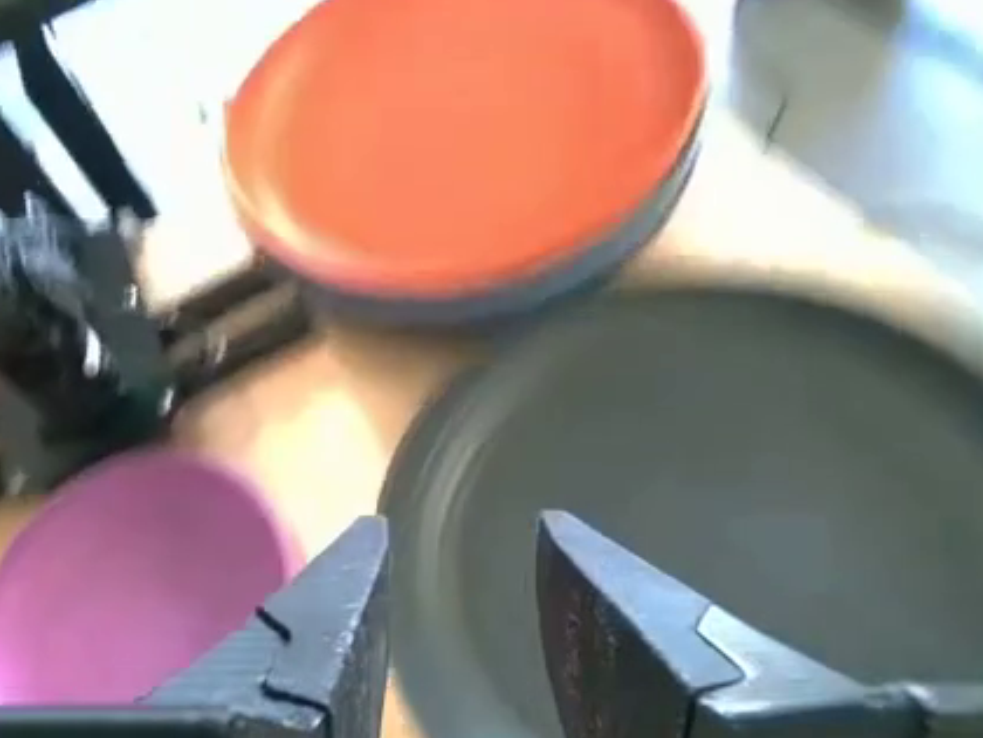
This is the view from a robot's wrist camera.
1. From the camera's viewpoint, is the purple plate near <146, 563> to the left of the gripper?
Yes
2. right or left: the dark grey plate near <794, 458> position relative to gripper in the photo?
Right
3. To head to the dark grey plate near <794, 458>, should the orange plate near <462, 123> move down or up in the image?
Down
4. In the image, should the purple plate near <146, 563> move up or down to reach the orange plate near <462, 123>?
Up
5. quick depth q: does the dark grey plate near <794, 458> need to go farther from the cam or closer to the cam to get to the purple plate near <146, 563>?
Farther
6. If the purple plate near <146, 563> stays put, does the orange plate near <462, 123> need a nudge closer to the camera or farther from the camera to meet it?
Farther
